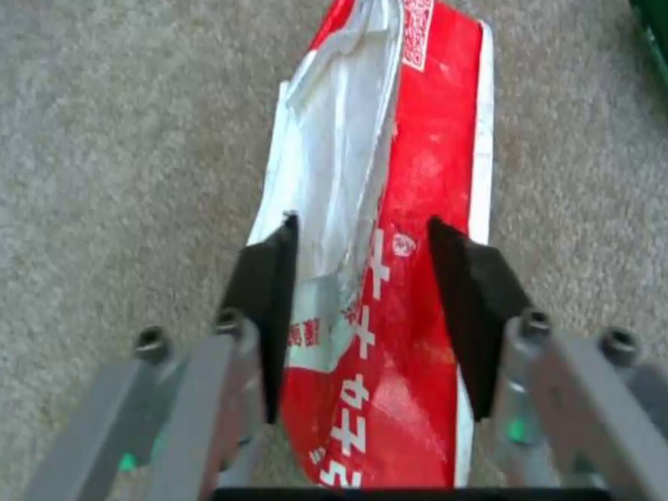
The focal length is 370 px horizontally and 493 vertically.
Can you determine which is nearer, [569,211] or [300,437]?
[300,437]

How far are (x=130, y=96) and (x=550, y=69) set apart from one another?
0.20m

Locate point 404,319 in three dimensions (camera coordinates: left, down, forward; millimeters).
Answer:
(-27, 20, 142)

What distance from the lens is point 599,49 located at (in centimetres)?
18.4

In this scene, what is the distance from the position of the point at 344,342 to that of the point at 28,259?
14.1cm

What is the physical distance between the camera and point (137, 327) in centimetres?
15.8

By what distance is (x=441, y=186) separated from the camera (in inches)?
6.05

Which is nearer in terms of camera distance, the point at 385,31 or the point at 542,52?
the point at 385,31

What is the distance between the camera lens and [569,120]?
177 mm

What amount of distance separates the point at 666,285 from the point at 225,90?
0.21 m

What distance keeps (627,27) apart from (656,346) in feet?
0.39

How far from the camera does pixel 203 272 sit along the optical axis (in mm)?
162

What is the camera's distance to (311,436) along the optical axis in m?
0.13

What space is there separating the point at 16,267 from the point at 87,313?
3.6cm

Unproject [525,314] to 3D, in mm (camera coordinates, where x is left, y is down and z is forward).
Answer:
(-43, 11, 83)

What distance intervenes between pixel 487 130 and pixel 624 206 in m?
0.07

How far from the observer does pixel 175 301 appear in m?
0.16

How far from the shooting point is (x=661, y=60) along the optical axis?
6.53 inches

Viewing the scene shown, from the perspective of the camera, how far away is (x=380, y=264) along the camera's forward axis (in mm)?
144

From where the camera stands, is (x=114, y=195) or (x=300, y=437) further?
(x=114, y=195)

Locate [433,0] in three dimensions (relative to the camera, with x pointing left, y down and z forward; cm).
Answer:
(-4.5, -8.6, 16.8)
